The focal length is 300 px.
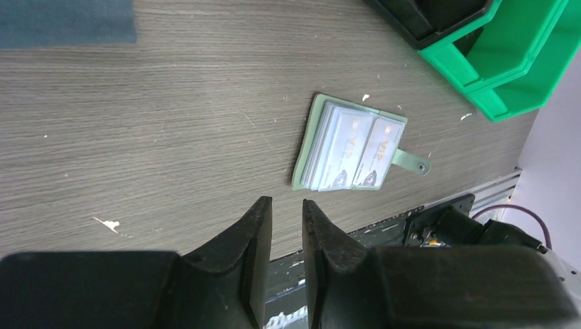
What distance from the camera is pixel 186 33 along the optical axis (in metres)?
0.21

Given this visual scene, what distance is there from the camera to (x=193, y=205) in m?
0.27

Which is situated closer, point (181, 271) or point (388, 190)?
point (181, 271)

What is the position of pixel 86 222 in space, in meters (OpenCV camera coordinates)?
(-0.159, 0.044, 0.229)

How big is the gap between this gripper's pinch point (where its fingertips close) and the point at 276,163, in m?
0.16

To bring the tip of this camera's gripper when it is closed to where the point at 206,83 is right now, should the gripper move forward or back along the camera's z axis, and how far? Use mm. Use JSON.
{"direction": "forward", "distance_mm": 87}

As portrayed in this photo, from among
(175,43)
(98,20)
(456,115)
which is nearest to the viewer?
(98,20)

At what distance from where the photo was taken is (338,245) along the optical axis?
0.274ft

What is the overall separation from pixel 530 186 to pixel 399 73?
564mm

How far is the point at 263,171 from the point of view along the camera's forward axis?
0.30 m

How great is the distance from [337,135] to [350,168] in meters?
0.06

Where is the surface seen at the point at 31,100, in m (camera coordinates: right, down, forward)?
(-0.163, -0.042, 0.184)

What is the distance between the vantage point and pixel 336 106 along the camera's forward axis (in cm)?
29.7

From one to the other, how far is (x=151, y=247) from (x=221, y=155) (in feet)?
0.34

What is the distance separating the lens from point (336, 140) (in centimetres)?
31.5

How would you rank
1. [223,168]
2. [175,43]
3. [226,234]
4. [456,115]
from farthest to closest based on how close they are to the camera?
[456,115]
[223,168]
[175,43]
[226,234]

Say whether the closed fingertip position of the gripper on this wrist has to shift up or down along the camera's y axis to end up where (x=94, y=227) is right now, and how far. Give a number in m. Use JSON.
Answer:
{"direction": "down", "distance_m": 0.030}

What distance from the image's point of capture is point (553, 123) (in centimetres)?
60.4

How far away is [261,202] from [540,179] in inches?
30.56

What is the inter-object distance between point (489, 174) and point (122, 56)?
0.67 meters

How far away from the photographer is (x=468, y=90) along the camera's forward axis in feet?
1.23

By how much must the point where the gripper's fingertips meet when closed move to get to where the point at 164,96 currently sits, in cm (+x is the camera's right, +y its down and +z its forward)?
(-9.3, -7.1, 7.4)

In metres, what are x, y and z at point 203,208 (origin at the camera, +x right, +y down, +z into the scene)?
(-0.082, 0.039, 0.280)

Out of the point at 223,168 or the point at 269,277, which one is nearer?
the point at 223,168

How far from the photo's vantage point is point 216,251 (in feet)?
0.26

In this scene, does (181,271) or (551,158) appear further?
(551,158)

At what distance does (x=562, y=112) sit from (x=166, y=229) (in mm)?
752
